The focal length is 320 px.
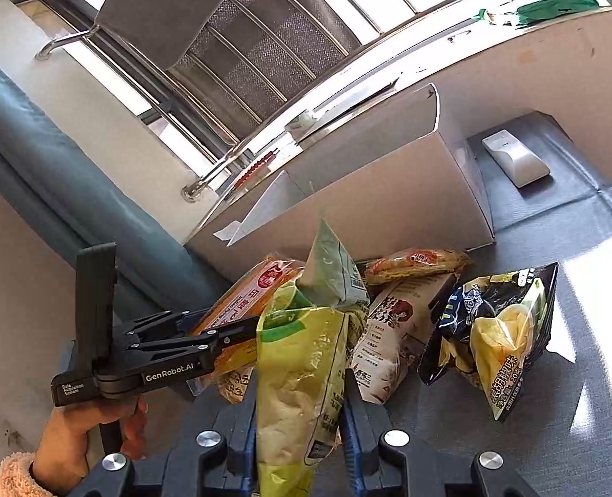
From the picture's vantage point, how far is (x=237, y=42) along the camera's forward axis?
849mm

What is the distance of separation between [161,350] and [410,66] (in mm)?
705

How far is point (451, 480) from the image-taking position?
0.06 metres

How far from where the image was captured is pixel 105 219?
2.214 feet

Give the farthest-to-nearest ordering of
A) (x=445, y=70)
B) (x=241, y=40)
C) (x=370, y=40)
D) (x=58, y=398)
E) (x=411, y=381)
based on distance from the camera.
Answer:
(x=241, y=40) → (x=370, y=40) → (x=445, y=70) → (x=411, y=381) → (x=58, y=398)

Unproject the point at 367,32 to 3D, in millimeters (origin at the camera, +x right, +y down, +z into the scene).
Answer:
(176, -636, 750)

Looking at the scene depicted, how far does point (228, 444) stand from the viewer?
0.232ft

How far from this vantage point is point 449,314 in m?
0.18

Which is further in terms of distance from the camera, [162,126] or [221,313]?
[162,126]

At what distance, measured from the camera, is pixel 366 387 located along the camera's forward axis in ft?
0.65

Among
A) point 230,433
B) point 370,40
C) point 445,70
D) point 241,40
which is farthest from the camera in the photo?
point 241,40

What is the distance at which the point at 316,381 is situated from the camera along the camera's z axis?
0.09 m

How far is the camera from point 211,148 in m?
1.17

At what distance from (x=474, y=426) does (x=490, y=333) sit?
66 mm

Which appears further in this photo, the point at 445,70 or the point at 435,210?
the point at 445,70

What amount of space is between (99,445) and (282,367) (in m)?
0.22

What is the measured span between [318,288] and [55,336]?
3.818 ft

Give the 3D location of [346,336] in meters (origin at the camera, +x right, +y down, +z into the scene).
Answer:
(0.013, 0.028, 0.096)

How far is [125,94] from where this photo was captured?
3.190ft

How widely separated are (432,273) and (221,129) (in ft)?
3.49

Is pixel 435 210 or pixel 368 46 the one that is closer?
pixel 435 210

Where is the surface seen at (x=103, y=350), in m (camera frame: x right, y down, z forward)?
(-0.139, 0.064, 0.175)

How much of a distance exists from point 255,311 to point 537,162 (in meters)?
0.33
